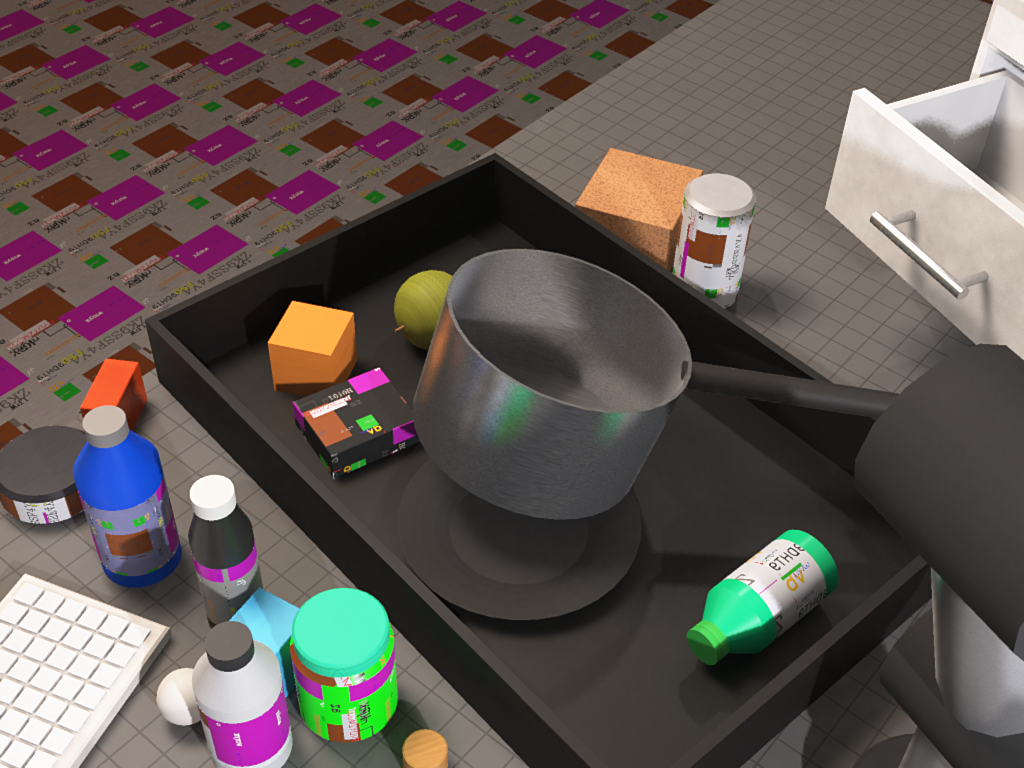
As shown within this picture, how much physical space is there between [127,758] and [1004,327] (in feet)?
2.351

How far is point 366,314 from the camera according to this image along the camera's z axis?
4.080 feet

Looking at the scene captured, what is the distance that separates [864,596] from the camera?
3.346ft

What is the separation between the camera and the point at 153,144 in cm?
248.8

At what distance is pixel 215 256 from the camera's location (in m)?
2.251

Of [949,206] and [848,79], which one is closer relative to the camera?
[949,206]

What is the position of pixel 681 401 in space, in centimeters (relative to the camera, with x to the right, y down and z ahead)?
(15.3, 1.6, 117.0)

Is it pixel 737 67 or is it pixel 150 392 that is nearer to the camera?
pixel 150 392

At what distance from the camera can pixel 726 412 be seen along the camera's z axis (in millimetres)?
1161

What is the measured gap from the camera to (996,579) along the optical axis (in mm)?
531

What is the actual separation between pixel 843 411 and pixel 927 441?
467 millimetres

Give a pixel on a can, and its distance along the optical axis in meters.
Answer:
[41,475], 1.046 meters

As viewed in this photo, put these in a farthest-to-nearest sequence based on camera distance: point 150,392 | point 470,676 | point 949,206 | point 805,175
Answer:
point 805,175
point 150,392
point 949,206
point 470,676

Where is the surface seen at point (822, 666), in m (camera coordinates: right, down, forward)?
(0.219, 0.199, 0.914)

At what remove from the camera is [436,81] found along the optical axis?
8.776 ft

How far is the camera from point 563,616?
999 millimetres

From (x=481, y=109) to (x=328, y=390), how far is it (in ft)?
5.187

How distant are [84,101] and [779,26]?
151.4 centimetres
